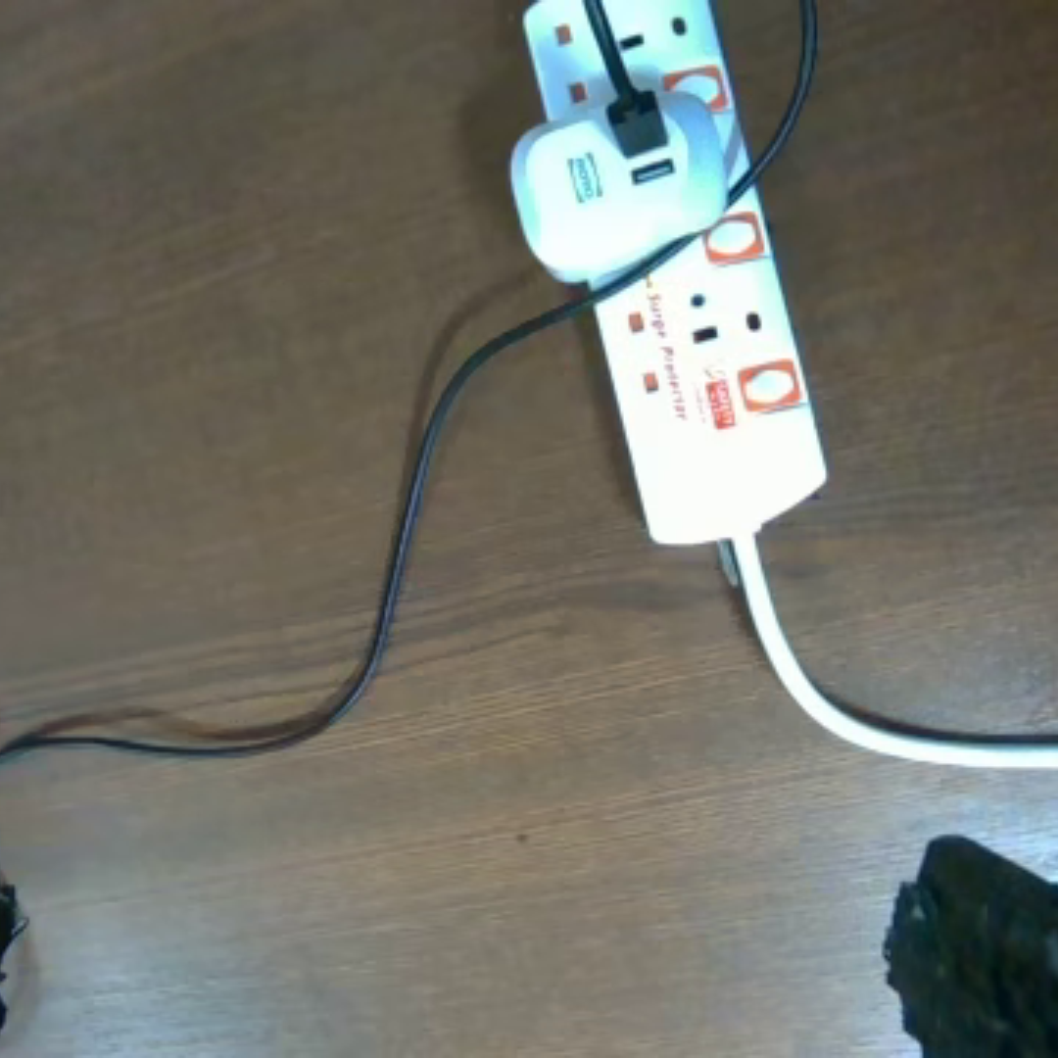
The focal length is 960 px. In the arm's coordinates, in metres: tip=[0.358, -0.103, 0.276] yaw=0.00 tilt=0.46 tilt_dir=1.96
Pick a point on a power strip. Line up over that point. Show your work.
Power strip: at (695, 327)
Where the gripper would land: (601, 612)
Offset right in the picture ≈ 0.034 m
Offset up in the picture ≈ 0.105 m
Picture right, in the arm's axes = (cos(yaw), sin(yaw)) = (cos(0.00), sin(0.00)) = (1.000, 0.000)
Picture up, in the arm's axes = (-sin(yaw), cos(yaw)) = (0.000, 1.000)
Move = offset right × picture right + offset up × picture up = 0.034 × (1.000, 0.000) + 0.105 × (0.000, 1.000) = (0.034, 0.105) m
Goal = tip + move = (0.358, -0.103) + (0.034, 0.105) = (0.392, 0.002) m
Distance to move = √(0.034² + 0.105²) = 0.110 m
Lined up already (within 0.02 m)? 0.110 ≥ 0.02, so no
